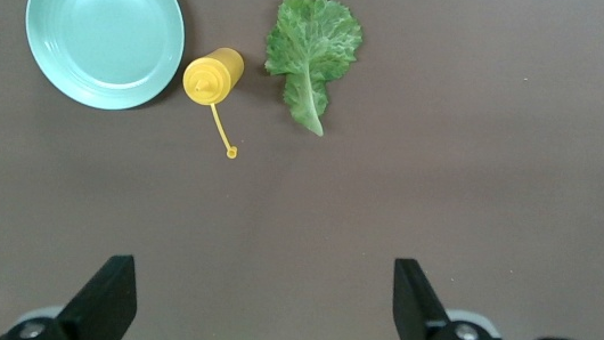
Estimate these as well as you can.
If the green lettuce leaf were mistakenly moved to exactly where the yellow squeeze bottle at pixel (212,74) is, would it shift to the right or left?
left
If the arm swaps the places of the yellow squeeze bottle at pixel (212,74) and the green lettuce leaf, which way does the green lettuce leaf travel in the image, right or left?
left
